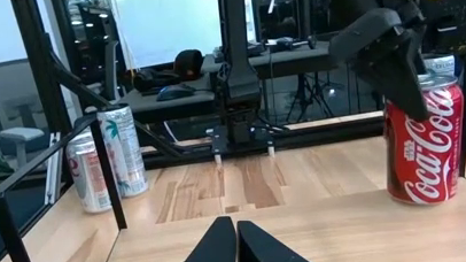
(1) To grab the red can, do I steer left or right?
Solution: right
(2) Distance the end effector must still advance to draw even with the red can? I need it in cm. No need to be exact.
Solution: 25 cm
